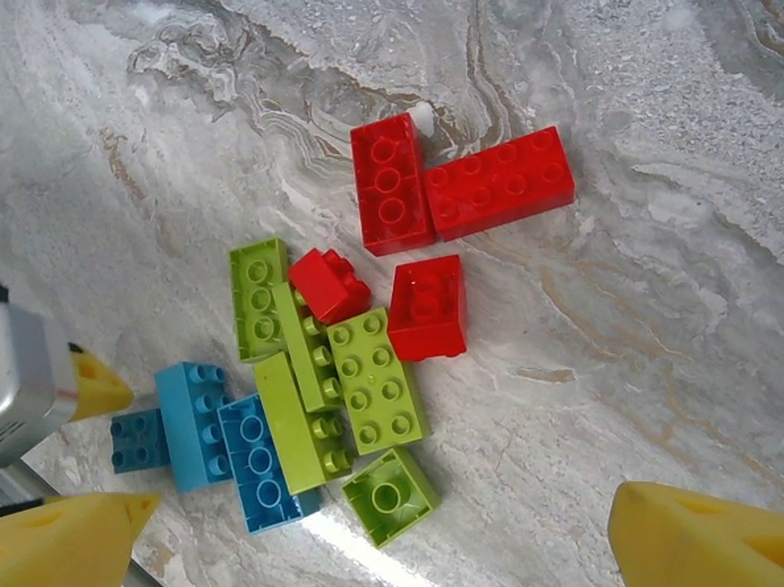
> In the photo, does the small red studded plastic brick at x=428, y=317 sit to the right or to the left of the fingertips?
right
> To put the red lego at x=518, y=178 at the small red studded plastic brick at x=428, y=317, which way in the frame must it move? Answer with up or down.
down
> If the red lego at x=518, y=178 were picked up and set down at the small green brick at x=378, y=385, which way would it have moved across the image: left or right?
left
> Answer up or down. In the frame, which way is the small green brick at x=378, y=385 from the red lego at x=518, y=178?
down
